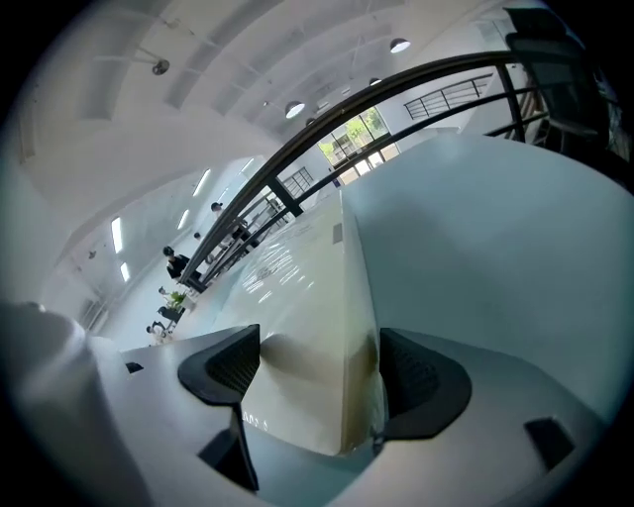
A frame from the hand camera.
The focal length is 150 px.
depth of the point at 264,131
roughly 433.4 centimetres
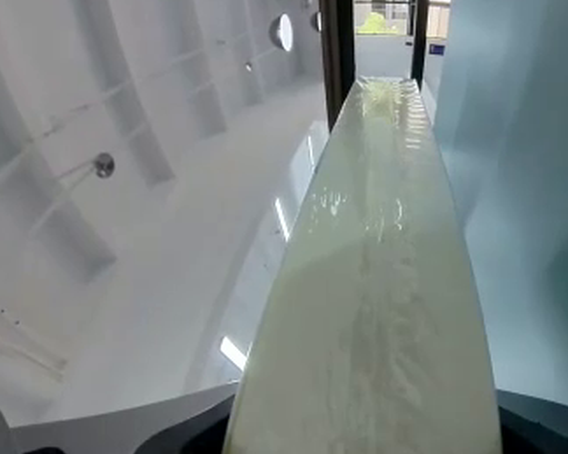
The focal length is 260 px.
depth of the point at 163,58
roughly 326.2 centimetres
